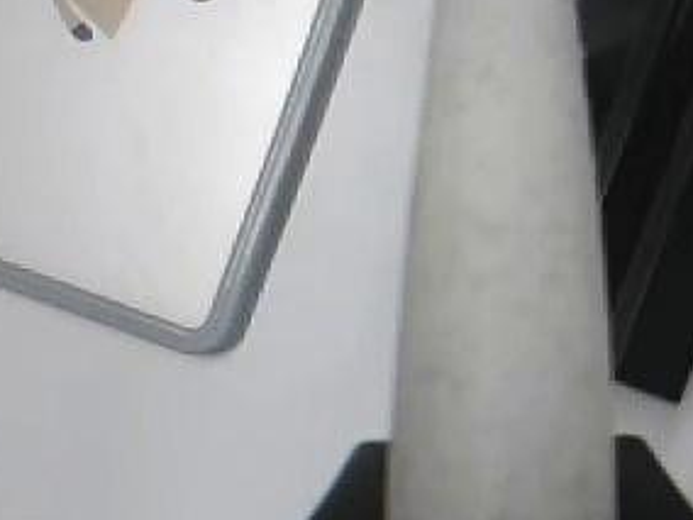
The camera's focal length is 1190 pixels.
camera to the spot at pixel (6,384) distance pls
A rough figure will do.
Approximately 390 mm.
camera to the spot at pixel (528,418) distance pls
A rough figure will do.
Approximately 92 mm.
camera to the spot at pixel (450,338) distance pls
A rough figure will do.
Approximately 96 mm.
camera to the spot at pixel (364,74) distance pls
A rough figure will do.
Approximately 369 mm.
